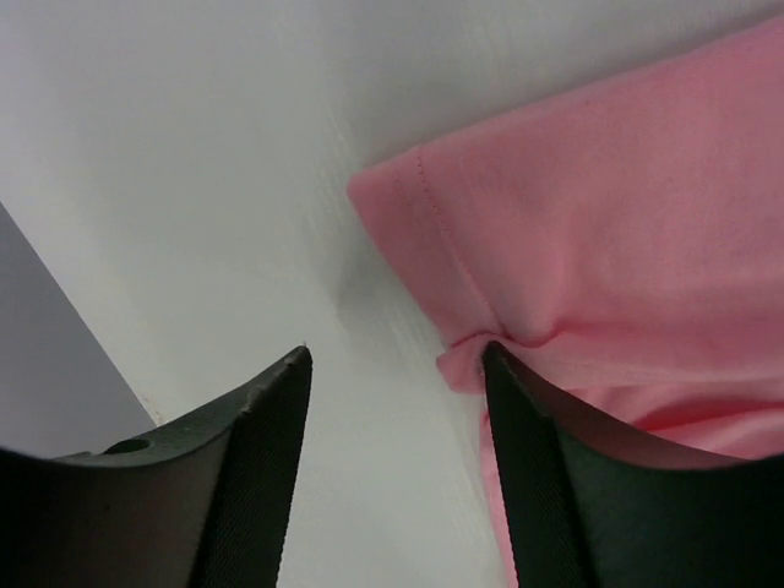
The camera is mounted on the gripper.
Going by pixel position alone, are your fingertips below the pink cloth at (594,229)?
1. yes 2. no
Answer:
1. yes
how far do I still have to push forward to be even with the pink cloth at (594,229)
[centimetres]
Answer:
1.3 cm
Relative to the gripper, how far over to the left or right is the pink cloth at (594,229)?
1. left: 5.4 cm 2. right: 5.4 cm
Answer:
2. right: 5.4 cm
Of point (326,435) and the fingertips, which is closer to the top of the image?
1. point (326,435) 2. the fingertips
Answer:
2. the fingertips
